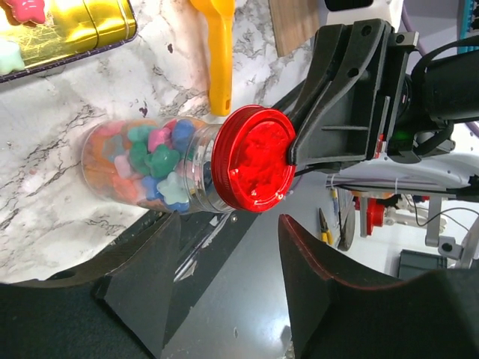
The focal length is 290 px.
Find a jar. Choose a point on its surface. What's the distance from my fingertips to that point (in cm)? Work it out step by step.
Where the fingertips would meet: pixel (228, 220), depth ≈ 14.9 cm
Jar: pixel (185, 164), depth ≈ 19.3 cm
Ahead = object depth - fingertip depth = 19.3 - 14.9 = 4.4 cm
Right of the fingertips ≈ -3.1 cm
Down from the fingertips ≈ -3.1 cm
Total distance = √(ahead² + right² + down²) = √(4.4² + (-3.1)² + (-3.1)²) = 6.2 cm
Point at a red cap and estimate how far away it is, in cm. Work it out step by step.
Location: (253, 175)
Edge pixels: (253, 105), (253, 211)
Span in the image = 211 - 105 = 106 px
True span ≈ 6.0 cm
Depth = focal length × true span / span in the image = 290 × 6.0 / 106 = 16.4 cm
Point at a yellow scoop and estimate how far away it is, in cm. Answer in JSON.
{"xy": [218, 11], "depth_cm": 31.4}
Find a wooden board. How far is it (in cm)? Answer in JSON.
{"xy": [295, 16], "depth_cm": 55.5}
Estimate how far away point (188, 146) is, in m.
0.198
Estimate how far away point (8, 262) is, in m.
0.204
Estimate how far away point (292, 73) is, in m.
0.594
